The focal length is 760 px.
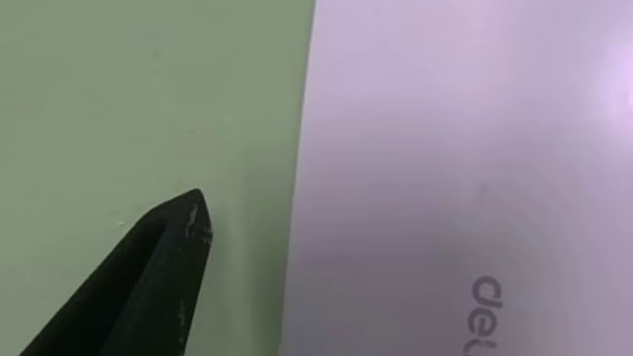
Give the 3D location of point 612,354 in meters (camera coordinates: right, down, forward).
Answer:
(0.040, 0.024, 0.096)

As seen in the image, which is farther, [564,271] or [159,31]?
[159,31]

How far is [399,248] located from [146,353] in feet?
0.115

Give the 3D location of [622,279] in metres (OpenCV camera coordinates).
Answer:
(0.041, 0.013, 0.095)

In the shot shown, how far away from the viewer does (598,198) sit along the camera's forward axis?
0.096m

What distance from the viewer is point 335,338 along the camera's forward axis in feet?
0.359

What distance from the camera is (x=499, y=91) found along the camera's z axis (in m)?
0.099

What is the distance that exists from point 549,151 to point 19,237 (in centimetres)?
11.2

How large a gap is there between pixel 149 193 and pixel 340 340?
59 mm

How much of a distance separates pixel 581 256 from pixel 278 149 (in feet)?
0.209

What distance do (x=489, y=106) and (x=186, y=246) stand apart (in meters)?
0.048

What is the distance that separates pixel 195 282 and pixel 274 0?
0.172 ft

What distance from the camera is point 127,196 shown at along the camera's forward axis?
154 mm

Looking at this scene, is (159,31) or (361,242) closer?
(361,242)

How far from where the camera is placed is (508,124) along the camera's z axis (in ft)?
0.324

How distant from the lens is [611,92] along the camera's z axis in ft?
0.311

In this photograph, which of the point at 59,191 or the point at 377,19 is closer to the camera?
the point at 377,19

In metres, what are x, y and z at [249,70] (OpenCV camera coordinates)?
(-0.011, -0.019, 0.142)

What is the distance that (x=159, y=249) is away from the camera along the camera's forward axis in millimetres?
108

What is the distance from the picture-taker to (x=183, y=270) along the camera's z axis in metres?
0.112

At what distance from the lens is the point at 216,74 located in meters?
0.145
